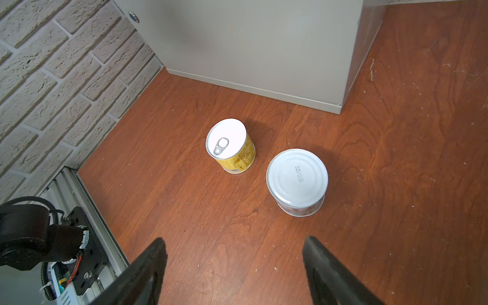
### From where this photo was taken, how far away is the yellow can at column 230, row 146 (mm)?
284 mm

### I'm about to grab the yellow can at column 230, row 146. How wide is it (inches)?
2.6 in

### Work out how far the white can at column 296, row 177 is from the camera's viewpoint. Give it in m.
0.222 m

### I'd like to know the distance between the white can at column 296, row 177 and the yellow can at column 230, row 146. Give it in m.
0.114 m

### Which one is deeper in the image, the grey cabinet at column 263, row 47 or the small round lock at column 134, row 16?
the small round lock

